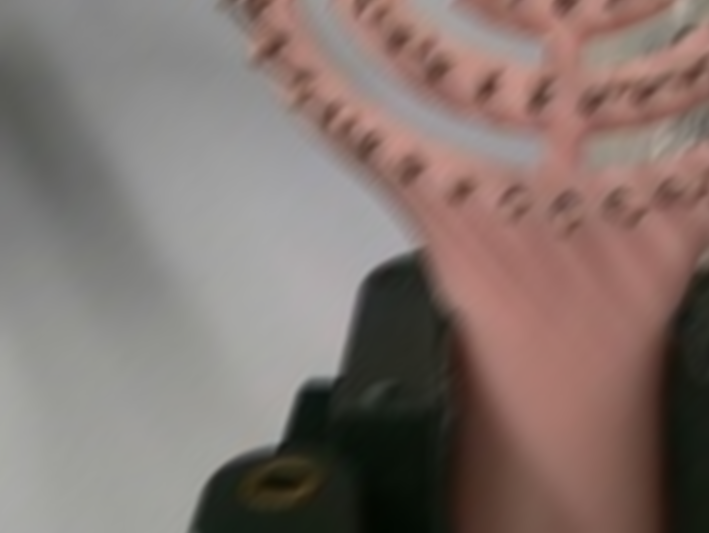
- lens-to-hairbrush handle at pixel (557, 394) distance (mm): 83
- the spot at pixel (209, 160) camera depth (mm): 287
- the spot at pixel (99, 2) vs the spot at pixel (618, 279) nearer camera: spot at pixel (618, 279)
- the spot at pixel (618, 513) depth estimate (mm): 82
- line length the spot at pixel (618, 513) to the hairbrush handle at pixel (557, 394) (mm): 12
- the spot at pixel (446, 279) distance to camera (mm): 87
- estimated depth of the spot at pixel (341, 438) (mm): 72
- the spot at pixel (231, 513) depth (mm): 66
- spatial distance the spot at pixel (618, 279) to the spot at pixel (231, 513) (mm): 38
